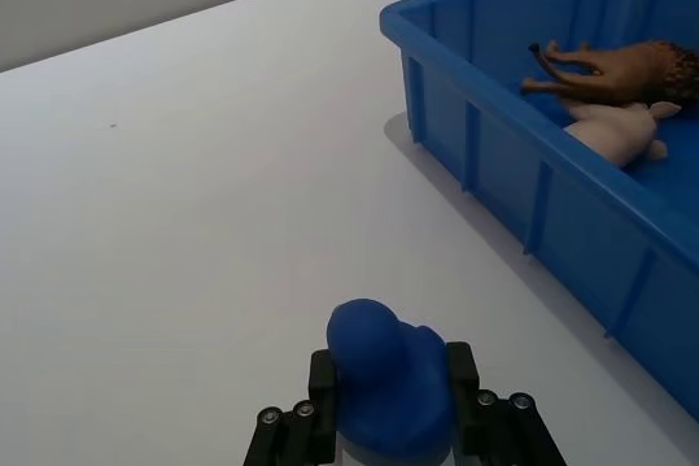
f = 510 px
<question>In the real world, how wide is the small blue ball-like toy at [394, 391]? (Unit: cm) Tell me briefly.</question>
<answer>Measured across, the small blue ball-like toy at [394, 391] comes to 3.5 cm.</answer>
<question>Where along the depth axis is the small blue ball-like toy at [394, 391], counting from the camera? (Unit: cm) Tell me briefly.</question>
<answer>The small blue ball-like toy at [394, 391] sits 16.2 cm from the camera.</answer>
